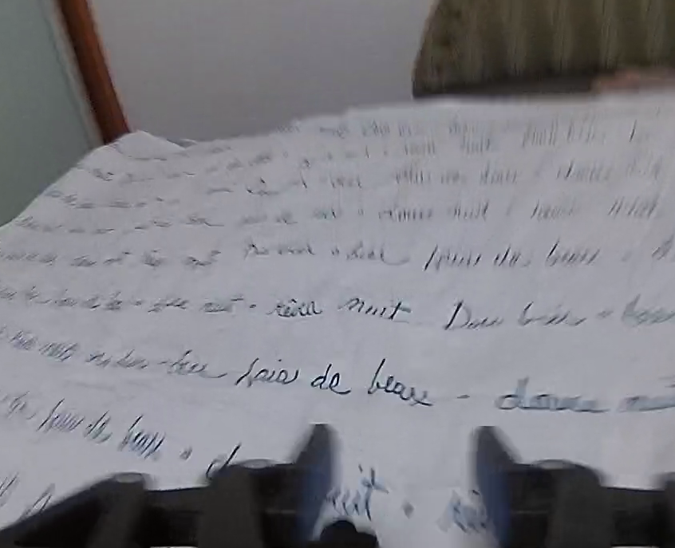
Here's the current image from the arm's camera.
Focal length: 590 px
1. Quick one: the surface at (328, 420) nearer the lens than the surface at (329, 256)?
A) No
B) Yes
B
2. Where along the depth axis is the surface at (641, 333), counting from the camera?
A) 18.9 cm
B) 40.5 cm
C) 27.7 cm
D) 13.0 cm
C
3. What distance separates the surface at (302, 308) from the camera?
A) 22.7 cm
B) 39.2 cm
B
